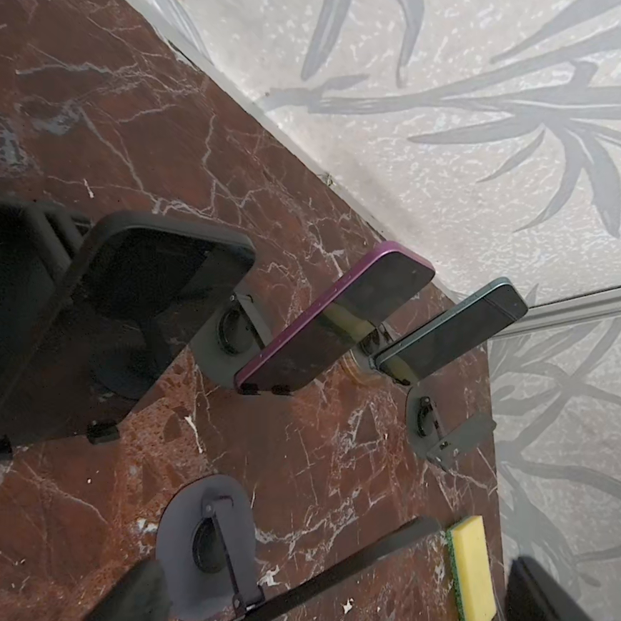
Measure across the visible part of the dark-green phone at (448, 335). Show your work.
True span ≈ 14.6 cm
Edge pixels: (384, 373), (519, 295)
Span in pixels = √((519 − 384)² + (373 − 295)²) = 156 px
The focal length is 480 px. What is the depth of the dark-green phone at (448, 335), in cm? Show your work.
Depth = focal length × true span ÷ span in pixels = 480 × 14.6 ÷ 156 = 44.9 cm
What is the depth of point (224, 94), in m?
0.44
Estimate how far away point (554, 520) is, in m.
0.77
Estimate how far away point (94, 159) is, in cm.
32.1
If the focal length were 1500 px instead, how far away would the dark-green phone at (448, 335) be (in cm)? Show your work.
Depth = focal length × true span ÷ span in pixels = 1500 × 14.6 ÷ 156 = 140.4 cm
